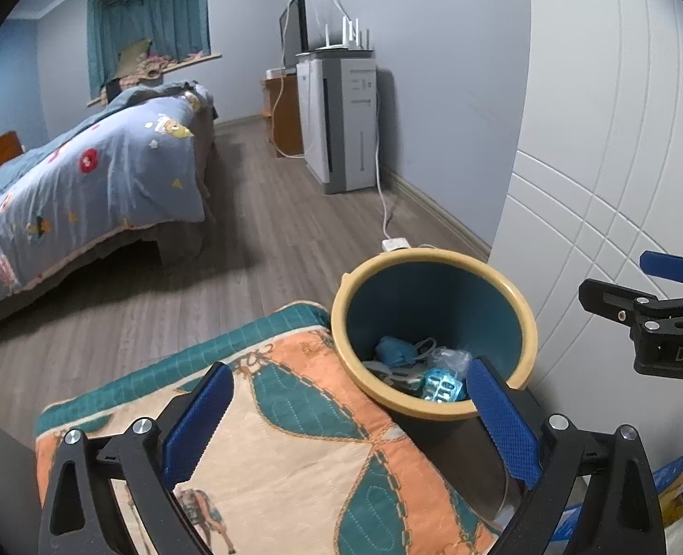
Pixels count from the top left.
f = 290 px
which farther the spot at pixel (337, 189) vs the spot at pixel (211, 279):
The spot at pixel (337, 189).
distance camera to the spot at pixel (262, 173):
143.0 cm.
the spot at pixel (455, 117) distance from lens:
69.0 cm.
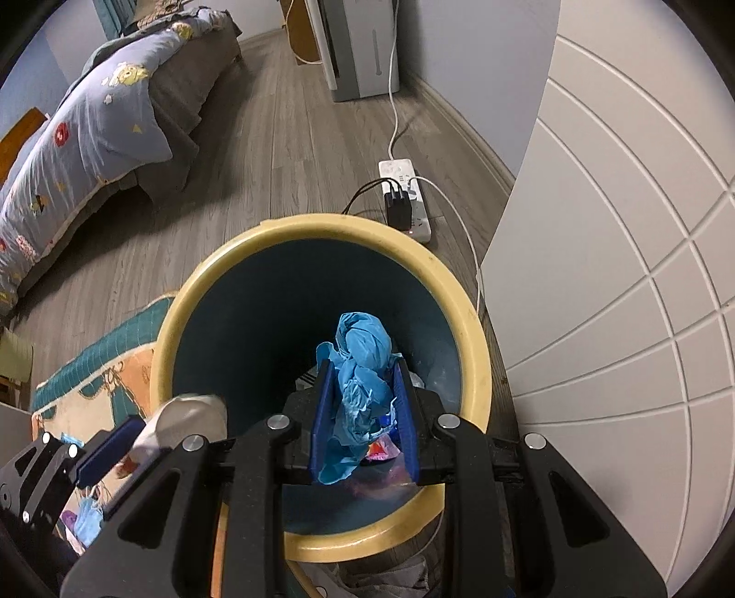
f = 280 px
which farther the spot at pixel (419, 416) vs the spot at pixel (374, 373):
The spot at pixel (374, 373).
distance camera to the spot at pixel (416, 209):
50.4 cm.
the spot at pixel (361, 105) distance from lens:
75.7 cm.
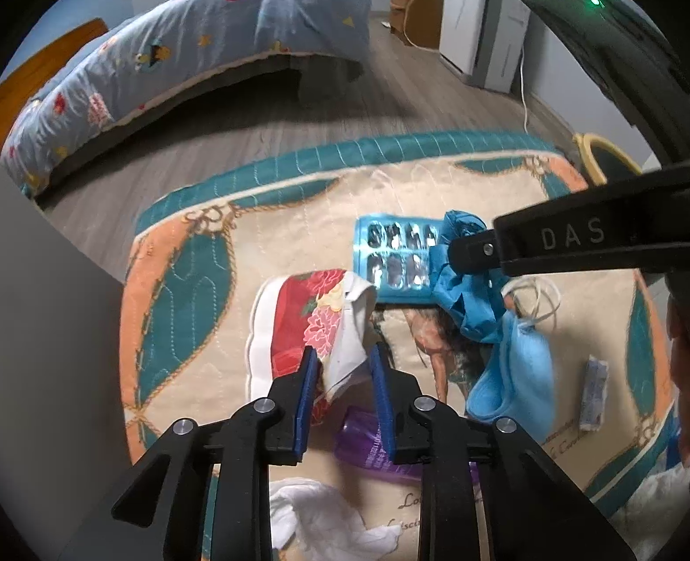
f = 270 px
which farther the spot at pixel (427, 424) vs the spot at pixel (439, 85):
The spot at pixel (439, 85).
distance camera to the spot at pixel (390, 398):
8.1 cm.
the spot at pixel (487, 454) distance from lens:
6.0 cm.
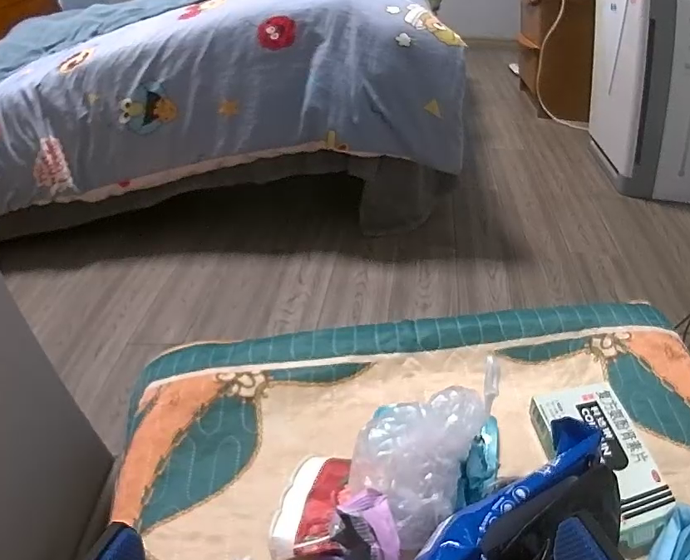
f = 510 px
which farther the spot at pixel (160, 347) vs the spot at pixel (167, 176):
The spot at pixel (167, 176).
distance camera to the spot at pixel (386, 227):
110.5 cm.
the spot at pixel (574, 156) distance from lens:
142.0 cm.
